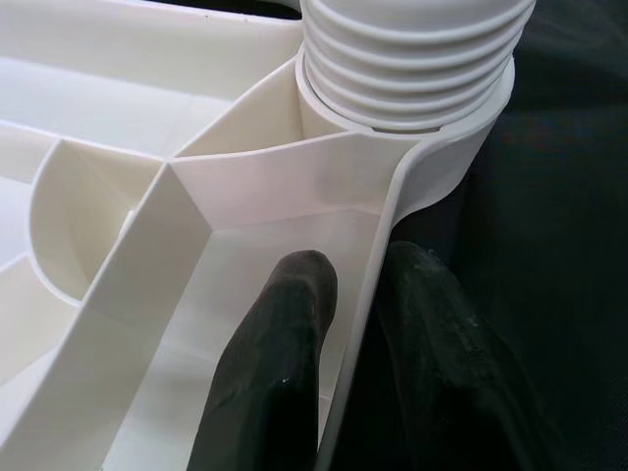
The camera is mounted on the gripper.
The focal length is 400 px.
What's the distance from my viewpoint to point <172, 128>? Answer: Approx. 0.171 m
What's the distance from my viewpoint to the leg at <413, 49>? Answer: Approx. 0.077 m
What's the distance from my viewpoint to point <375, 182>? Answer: Approx. 0.115 m
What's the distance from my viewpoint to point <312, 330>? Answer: Approx. 0.066 m
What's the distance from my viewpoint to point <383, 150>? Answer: Approx. 0.101 m
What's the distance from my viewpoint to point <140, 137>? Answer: Approx. 0.170 m
